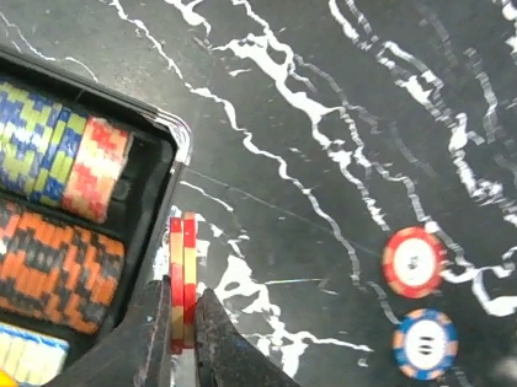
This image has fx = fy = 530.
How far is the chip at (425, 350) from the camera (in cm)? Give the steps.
Real size ≈ 4.0 cm
Endpoints: (425, 308), (425, 380)
Apparent size = 380 - 308 = 72 px
Depth = focal length × real size / apparent size = 530 × 4.0 / 72 = 29.4 cm
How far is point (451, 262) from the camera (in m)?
0.308
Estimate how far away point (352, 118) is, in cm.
29.1
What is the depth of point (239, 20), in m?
0.273
